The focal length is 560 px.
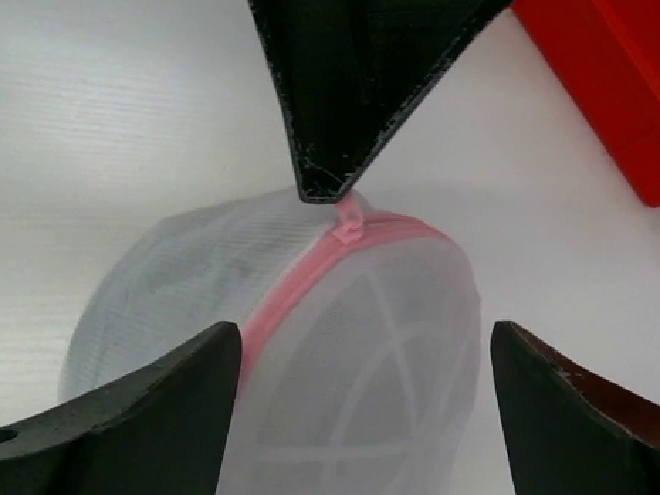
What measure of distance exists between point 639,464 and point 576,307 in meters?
0.36

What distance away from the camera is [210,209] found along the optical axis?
330 millimetres

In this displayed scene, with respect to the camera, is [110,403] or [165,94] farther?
[165,94]

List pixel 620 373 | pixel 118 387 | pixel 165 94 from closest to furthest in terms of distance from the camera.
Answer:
pixel 118 387 < pixel 165 94 < pixel 620 373

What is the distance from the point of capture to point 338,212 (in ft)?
0.57

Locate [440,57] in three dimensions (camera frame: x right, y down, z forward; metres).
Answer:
(0.027, -0.046, 0.133)

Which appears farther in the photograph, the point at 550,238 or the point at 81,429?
the point at 550,238

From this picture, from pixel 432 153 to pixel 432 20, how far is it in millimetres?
265

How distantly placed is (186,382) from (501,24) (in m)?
0.42

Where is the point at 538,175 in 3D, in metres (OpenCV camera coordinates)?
(0.159, -0.055, 0.412)

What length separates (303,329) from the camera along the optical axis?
17.0 centimetres

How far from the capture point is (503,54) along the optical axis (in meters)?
0.43

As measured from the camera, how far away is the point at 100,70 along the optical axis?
33.6 cm

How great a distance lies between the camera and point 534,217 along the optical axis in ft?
1.32

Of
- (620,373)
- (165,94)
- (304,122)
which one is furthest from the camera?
(620,373)

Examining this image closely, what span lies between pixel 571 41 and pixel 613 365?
0.24 meters

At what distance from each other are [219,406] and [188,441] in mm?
21

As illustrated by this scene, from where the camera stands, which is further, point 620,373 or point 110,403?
point 620,373

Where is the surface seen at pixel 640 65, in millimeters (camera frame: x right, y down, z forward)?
(213, -125, 364)

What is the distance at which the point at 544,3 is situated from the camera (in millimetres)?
408

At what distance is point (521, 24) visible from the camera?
444 millimetres

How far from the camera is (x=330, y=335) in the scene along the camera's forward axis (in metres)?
0.18

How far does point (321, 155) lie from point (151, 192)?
0.645ft
